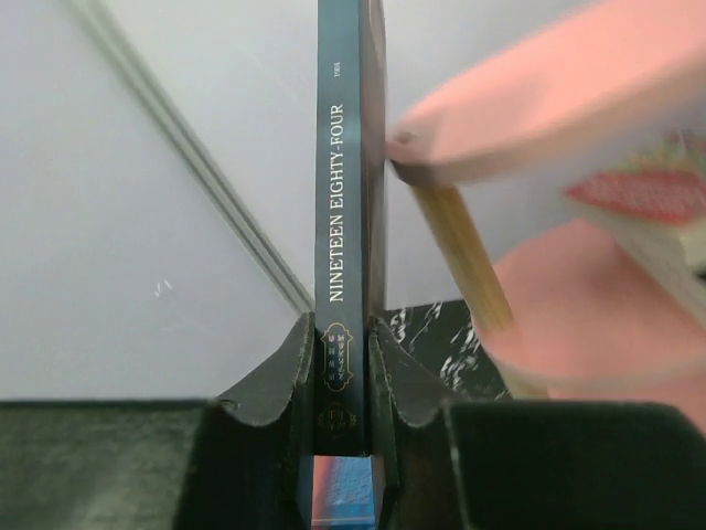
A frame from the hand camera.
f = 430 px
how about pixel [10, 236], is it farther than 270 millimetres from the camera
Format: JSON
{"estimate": true}
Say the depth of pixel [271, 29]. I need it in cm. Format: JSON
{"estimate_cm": 52.2}
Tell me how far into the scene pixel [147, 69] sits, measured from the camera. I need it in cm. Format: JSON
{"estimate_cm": 61.2}
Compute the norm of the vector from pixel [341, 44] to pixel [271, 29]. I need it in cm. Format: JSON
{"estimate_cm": 44.9}
